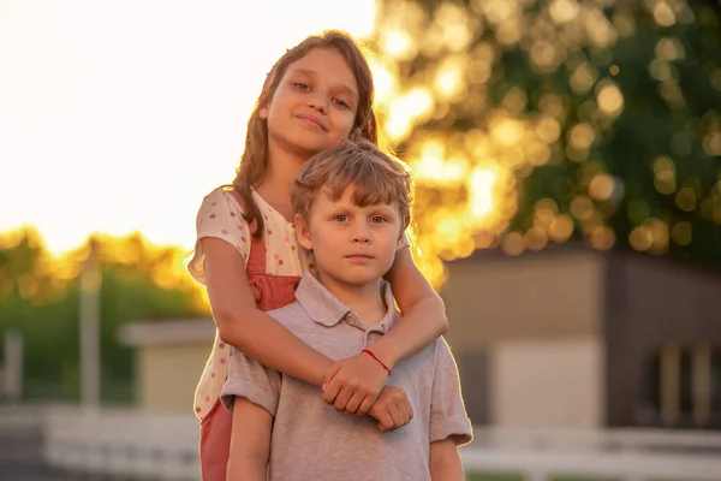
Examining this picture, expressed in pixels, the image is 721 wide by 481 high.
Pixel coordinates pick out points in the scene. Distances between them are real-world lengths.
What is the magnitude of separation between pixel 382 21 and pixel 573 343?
12.5m

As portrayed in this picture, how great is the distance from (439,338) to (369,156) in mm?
480

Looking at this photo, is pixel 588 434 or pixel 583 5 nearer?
pixel 588 434

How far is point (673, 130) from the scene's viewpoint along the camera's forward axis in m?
33.4

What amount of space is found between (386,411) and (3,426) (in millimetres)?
53403

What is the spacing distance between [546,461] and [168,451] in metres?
10.7

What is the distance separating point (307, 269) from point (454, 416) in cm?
50

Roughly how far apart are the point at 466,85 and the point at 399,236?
1322 inches

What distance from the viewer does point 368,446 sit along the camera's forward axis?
10.5 ft

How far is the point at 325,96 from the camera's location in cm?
367

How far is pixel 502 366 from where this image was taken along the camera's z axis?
2856 centimetres

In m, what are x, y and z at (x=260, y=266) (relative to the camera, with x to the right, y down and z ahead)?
(-0.25, 0.06, 3.57)

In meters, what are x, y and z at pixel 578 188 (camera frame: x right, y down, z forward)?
(5.23, -1.25, 35.03)

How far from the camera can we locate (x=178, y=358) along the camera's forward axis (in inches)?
1442

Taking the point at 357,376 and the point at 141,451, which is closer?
the point at 357,376

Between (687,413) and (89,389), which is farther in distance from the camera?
(89,389)

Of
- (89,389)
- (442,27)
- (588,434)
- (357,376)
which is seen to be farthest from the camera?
(89,389)

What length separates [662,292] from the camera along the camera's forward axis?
2942 cm

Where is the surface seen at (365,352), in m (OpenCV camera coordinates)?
(0.01, 0.24, 3.18)

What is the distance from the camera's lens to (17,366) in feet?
262

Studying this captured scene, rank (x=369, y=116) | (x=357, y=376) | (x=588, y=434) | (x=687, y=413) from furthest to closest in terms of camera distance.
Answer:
(x=687, y=413) > (x=588, y=434) > (x=369, y=116) > (x=357, y=376)

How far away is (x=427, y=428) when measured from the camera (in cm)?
338

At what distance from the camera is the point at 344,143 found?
136 inches
